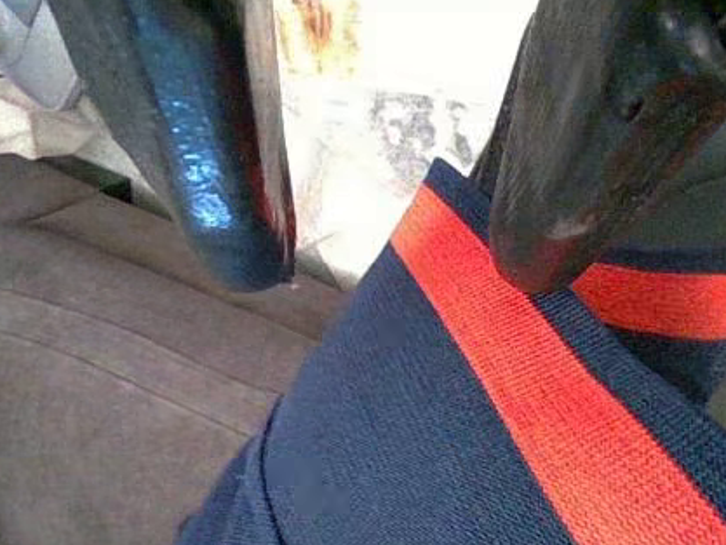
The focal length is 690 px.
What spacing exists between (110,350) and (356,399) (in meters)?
0.555

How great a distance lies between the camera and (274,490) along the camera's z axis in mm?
119

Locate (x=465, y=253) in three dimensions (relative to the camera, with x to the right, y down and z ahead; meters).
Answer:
(0.018, -0.003, 0.122)

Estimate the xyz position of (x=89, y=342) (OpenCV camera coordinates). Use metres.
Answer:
(-0.248, 0.063, 0.629)

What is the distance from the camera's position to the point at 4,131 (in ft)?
3.289

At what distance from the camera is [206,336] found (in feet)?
2.084

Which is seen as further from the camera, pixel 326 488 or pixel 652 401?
pixel 326 488

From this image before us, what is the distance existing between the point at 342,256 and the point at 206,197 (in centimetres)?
77.9

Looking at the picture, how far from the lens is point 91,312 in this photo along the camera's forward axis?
0.653 m

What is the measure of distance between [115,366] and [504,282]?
55.9 centimetres

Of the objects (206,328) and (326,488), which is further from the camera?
(206,328)

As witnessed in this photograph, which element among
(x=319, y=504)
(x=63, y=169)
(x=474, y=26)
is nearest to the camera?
(x=319, y=504)

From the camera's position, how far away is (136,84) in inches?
2.48

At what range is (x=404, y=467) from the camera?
10.5 cm

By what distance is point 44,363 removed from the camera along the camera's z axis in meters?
0.630

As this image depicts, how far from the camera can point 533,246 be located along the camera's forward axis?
0.096 meters

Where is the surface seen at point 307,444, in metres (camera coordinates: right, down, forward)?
(-0.010, 0.030, 0.119)

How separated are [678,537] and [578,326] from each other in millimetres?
35

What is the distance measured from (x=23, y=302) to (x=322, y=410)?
2.066 feet

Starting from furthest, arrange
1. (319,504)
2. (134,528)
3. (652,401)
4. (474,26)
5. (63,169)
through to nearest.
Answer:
(63,169) > (474,26) > (134,528) > (319,504) > (652,401)

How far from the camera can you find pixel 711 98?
61 millimetres

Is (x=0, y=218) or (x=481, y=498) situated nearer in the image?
(x=481, y=498)

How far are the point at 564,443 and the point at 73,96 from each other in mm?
944
